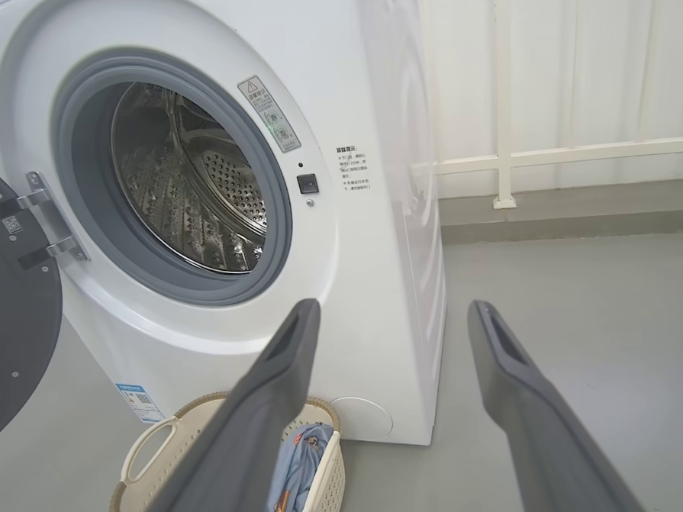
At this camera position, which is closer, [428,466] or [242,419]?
[242,419]

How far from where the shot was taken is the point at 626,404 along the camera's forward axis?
0.600 m

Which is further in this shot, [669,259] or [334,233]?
[669,259]

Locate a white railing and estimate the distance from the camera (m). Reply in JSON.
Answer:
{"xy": [620, 148], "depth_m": 1.119}

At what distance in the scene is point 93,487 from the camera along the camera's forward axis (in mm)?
724

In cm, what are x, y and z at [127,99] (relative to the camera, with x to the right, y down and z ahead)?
(-30.8, -22.5, 58.3)

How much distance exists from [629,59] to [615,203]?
421mm

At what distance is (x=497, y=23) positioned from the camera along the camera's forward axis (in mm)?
1032

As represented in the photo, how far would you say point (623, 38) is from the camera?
101.1 cm

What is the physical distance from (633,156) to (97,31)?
137.3 cm

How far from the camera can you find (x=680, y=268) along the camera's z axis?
0.891 m

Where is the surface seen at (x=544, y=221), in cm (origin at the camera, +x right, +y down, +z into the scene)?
(65.0, -11.4, 115.8)

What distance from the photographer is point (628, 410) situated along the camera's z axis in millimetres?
589

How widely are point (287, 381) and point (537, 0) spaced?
1.358 metres

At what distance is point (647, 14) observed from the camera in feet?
3.173

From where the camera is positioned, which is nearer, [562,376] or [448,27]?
[562,376]

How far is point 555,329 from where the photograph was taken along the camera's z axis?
2.666ft

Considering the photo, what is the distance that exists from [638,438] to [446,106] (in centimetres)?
106.2
